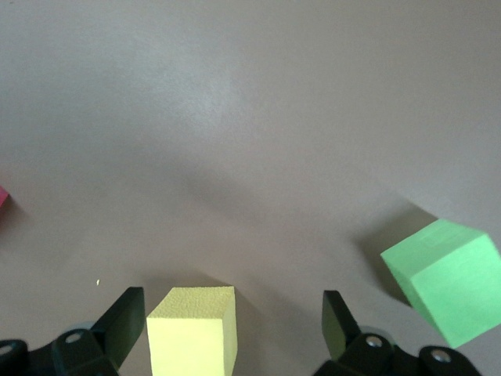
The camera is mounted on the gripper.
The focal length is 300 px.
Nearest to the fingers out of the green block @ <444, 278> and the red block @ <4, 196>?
The green block
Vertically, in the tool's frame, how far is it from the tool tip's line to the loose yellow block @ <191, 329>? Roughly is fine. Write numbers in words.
Two inches down
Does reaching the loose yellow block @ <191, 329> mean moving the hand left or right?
Left
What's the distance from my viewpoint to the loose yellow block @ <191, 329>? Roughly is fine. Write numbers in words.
Nine inches
